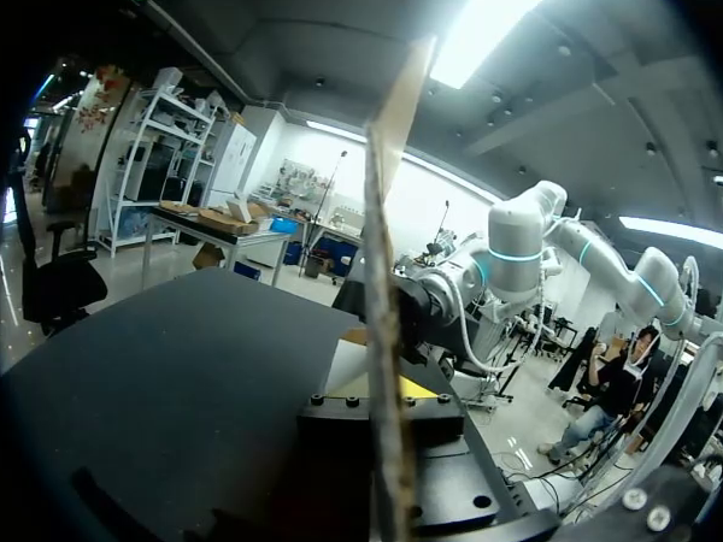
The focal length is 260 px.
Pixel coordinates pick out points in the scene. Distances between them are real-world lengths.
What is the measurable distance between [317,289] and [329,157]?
2.656 meters

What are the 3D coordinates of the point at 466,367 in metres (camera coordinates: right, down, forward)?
(0.743, 0.687, 1.590)

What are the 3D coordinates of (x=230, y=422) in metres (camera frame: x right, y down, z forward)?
(-0.158, 0.173, 0.229)

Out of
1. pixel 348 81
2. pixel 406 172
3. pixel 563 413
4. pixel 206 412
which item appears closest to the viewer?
pixel 206 412

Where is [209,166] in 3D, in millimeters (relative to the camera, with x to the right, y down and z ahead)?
(-2137, -1466, 2847)

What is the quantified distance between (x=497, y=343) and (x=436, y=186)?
3601mm

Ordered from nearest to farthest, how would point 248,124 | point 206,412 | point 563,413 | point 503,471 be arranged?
point 206,412 < point 503,471 < point 563,413 < point 248,124

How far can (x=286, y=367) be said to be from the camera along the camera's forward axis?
381mm

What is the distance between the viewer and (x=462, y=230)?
4.715 m

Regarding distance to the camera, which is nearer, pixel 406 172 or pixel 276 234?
pixel 276 234

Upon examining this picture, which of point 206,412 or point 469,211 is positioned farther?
point 469,211

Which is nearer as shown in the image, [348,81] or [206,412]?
[206,412]

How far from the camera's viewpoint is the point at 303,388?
345 mm

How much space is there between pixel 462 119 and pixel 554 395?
4.212 m

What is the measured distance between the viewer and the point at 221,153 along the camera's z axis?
289.4 centimetres

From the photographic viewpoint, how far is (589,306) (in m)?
3.467

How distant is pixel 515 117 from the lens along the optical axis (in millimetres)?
2207

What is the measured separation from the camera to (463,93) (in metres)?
2.552

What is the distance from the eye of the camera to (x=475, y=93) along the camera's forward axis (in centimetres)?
243.1

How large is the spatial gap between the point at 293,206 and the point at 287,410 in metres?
4.622

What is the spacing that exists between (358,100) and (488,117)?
224.4cm

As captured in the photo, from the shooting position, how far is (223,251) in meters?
1.929

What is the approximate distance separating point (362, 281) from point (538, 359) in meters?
4.132
